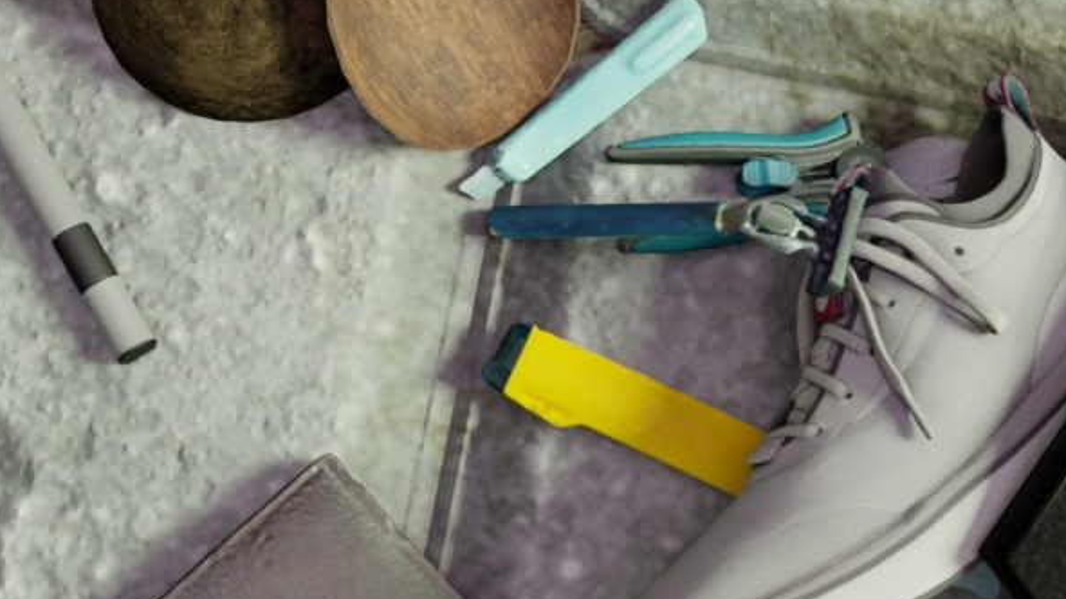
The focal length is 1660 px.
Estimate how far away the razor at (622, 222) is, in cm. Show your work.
Opposite edges: (489, 229), (867, 203)
Physical size across the line of sight ≈ 13.4 cm
Apparent size = √((867 - 489)² + (229 - 203)²) = 379 px
Depth = focal length · physical size / apparent size = 1660 · 13.4 / 379 = 58.7 cm
